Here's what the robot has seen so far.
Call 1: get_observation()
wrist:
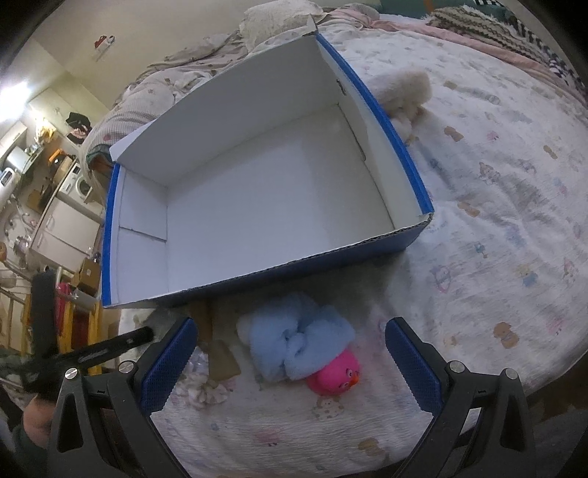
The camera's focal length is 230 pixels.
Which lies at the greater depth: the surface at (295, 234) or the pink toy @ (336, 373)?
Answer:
surface at (295, 234)
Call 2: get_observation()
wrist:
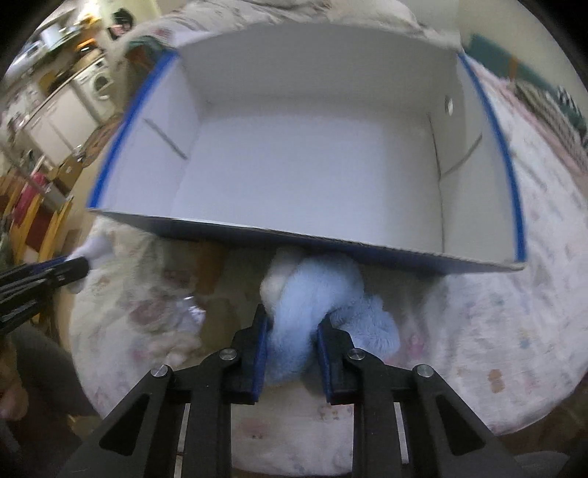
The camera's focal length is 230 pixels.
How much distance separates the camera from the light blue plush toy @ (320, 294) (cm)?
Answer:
11.5
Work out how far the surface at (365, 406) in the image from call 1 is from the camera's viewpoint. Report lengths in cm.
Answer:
15.8
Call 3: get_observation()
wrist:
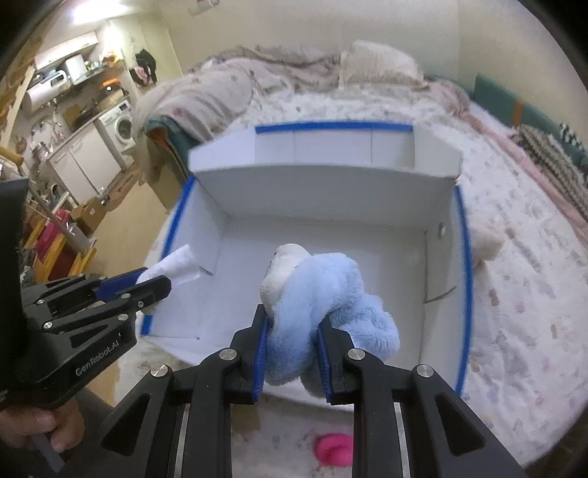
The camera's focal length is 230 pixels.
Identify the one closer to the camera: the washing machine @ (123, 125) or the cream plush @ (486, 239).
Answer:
cream plush
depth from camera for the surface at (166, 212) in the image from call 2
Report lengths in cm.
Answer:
23.8
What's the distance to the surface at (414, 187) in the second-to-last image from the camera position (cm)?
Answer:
22.2
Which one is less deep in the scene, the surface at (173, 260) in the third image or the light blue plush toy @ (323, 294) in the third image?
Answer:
light blue plush toy @ (323, 294) in the third image
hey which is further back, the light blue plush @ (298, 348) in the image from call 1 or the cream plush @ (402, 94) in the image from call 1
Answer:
cream plush
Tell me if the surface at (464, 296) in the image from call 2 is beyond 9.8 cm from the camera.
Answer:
Yes.
